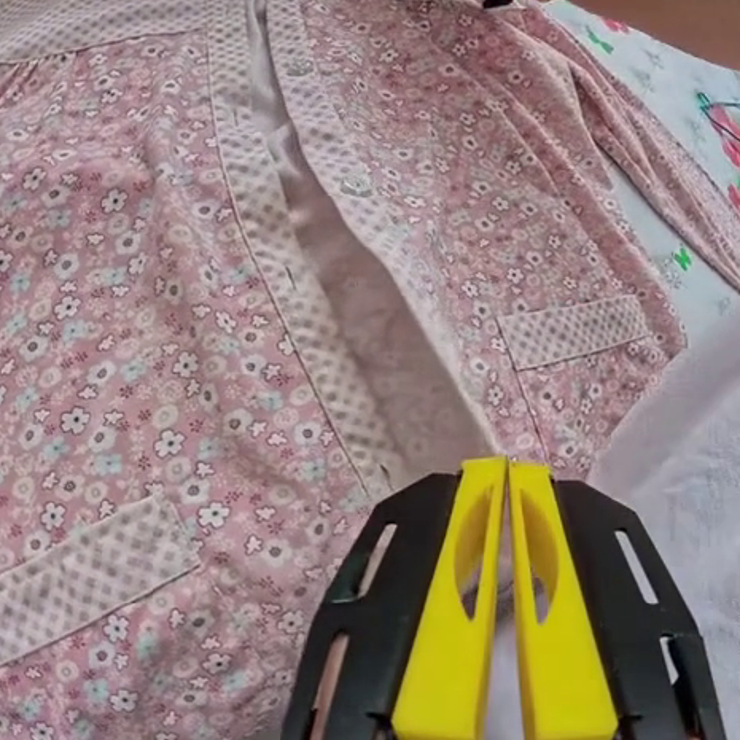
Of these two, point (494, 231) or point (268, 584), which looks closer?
point (268, 584)

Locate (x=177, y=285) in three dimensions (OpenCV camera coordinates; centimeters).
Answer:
(-9.2, -4.1, 21.0)

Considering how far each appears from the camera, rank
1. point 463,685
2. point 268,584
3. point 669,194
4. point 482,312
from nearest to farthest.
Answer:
point 463,685 < point 268,584 < point 482,312 < point 669,194

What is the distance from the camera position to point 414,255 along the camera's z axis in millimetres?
254

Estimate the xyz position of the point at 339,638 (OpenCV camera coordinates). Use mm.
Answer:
(-8, 46, 71)

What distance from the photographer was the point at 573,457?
254 millimetres

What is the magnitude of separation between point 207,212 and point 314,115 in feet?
0.280

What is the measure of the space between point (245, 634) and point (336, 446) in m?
0.100

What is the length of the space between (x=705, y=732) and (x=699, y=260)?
0.484 m

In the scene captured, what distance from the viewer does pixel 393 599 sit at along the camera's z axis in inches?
2.99

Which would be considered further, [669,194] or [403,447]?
[669,194]

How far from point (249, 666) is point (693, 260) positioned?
0.504m

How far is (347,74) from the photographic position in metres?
0.272

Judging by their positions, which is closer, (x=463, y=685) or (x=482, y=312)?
(x=463, y=685)

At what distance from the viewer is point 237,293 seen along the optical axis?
0.228 meters

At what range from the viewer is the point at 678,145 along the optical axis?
42.9 centimetres

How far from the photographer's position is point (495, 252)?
0.275 m

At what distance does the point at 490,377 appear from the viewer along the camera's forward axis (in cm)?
25.1

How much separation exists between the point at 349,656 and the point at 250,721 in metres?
0.187

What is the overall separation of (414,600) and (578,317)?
0.858ft

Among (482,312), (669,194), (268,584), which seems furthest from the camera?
(669,194)

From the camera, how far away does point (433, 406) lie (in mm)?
235

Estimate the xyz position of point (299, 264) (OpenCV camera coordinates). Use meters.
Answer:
(-0.038, -0.055, 0.240)
